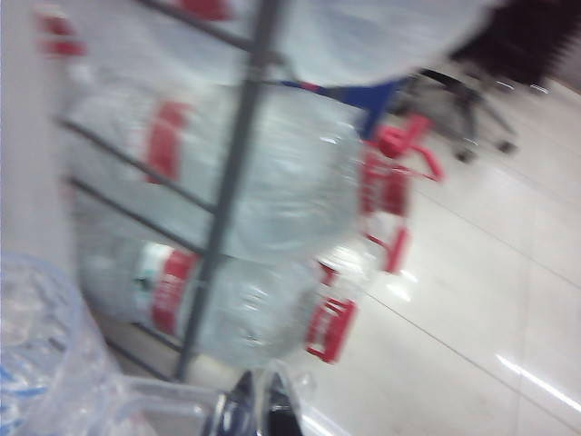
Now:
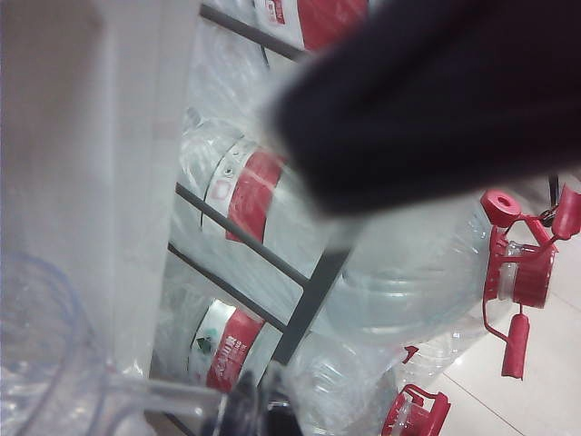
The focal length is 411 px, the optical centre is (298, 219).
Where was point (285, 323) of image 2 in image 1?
[207, 250]
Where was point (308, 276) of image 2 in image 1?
[217, 204]
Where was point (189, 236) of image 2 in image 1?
[114, 183]
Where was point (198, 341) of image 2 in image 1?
[138, 281]
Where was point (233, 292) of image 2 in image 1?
[160, 229]
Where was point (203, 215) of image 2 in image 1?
[124, 163]
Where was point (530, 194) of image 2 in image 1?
[450, 134]
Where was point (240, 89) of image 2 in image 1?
[137, 44]
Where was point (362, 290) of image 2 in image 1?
[265, 213]
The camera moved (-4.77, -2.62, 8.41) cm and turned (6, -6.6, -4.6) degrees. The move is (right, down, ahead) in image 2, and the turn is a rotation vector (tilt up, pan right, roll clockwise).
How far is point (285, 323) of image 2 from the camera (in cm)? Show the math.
Same point in image 1: (207, 250)
Lens distortion: small
Without the rotation = (207, 250) rotated by (-6, 6.6, 4.6) degrees = (251, 287)
Disparity in y = 287 - 323 = -36 px
Pixels from centre = 287 - 219 = 68 px
Depth = (focal length * move down - pixels from centre * move ahead) / disparity = (411 * (-2.62) - 68 * 8.41) / (-36) = (-1076.82 - 571.88) / (-36) = -1648.7 / (-36) = 45.8 cm
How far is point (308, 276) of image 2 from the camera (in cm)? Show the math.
Same point in image 1: (217, 204)
Lens distortion: small
Without the rotation = (217, 204) rotated by (-6, 6.6, 4.6) degrees = (265, 243)
Disparity in x = 265 - 308 = -43 px
Pixels from centre = 265 - 298 = -33 px
Depth = (focal length * move right - pixels from centre * move ahead) / disparity = (411 * (-4.77) - (-33) * 8.41) / (-43) = (-1960.47 - (-277.53)) / (-43) = -1682.94 / (-43) = 39.1 cm
